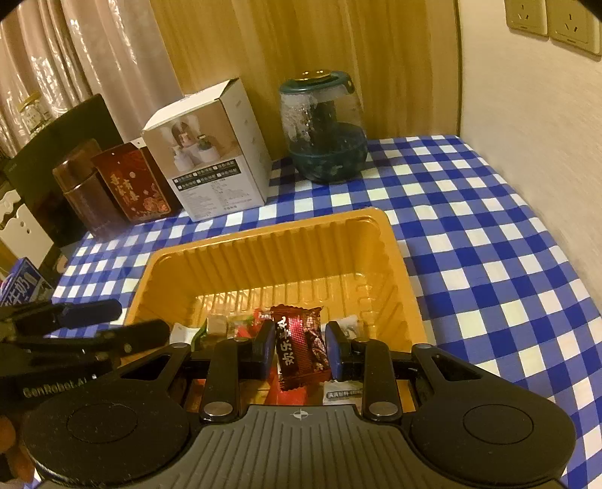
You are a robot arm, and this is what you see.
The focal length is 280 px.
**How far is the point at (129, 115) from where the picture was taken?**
Approximately 113.4 cm.

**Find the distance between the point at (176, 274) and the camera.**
The camera is 31.4 cm from the point at (176, 274).

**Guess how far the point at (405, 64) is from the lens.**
Roughly 37.7 cm.

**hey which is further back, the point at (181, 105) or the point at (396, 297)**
The point at (181, 105) is the more distant one.

